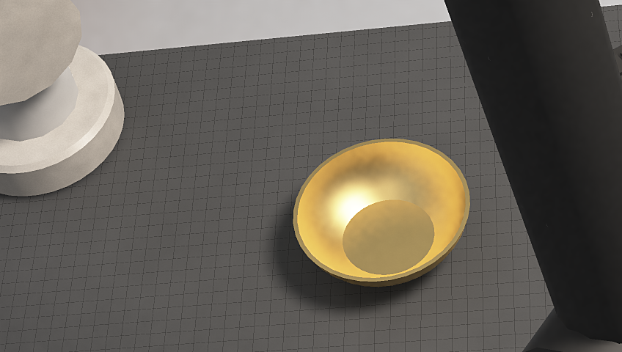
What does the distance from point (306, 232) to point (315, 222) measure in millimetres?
15

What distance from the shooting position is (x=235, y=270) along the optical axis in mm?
1314

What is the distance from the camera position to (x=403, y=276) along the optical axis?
4.067ft

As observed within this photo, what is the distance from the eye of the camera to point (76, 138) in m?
1.37

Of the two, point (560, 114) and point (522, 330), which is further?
point (522, 330)

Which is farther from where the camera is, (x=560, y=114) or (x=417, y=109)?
(x=417, y=109)

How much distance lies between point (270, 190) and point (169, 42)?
1035 mm

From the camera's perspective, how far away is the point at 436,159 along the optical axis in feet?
4.27

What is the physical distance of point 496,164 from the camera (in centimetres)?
133.0

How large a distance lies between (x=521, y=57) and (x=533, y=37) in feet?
0.04

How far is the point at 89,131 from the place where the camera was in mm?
1373

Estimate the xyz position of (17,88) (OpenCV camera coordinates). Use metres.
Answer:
(-0.203, -0.060, 1.313)

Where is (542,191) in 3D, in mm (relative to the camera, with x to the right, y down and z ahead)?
(112, 7, 923)

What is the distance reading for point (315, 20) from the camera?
2341 mm

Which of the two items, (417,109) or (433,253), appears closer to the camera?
(433,253)

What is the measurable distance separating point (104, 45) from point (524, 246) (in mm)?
1189

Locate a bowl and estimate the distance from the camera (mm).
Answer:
(381, 212), 1317 mm

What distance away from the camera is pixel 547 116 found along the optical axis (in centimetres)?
88.2
